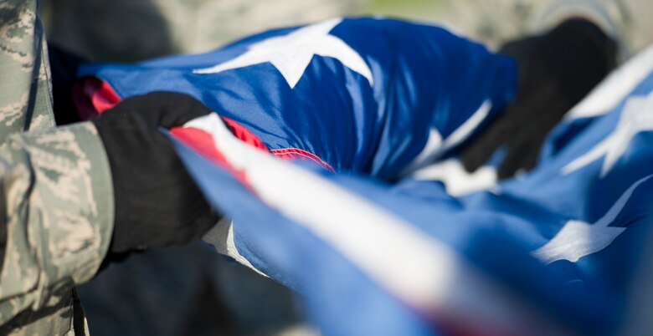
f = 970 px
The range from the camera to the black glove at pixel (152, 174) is 58.1 cm.
